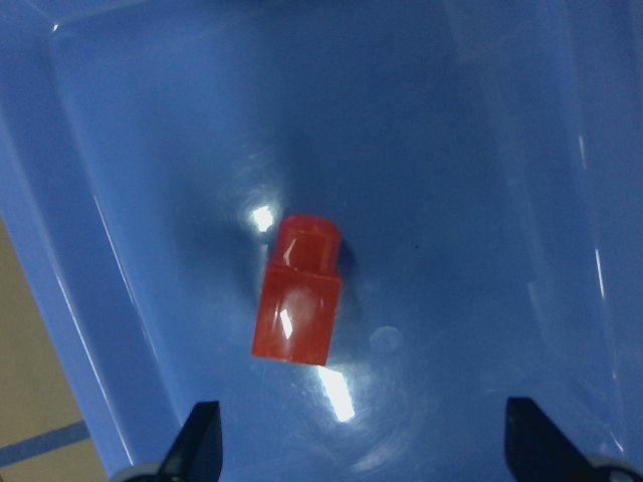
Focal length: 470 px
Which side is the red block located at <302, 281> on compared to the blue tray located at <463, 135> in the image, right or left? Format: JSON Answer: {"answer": "left"}
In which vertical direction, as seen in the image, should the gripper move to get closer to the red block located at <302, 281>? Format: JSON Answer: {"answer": "up"}
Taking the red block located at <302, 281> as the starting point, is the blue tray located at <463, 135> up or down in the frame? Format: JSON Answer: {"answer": "up"}
